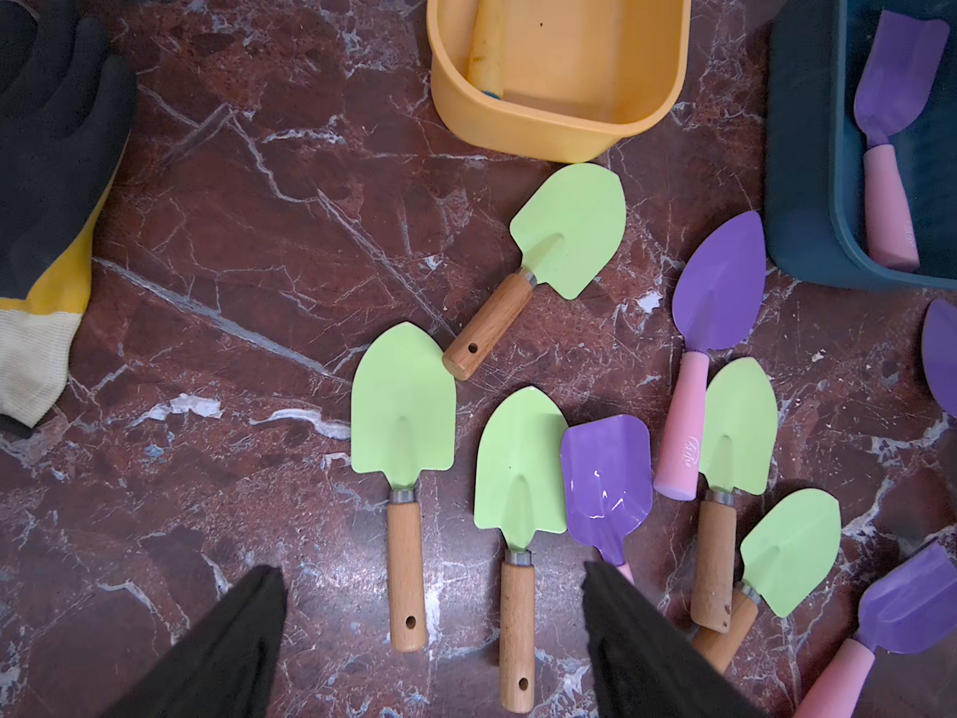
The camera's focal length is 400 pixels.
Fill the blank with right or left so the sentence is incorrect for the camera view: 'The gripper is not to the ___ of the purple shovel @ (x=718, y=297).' Left.
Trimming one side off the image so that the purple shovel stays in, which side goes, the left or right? Left.
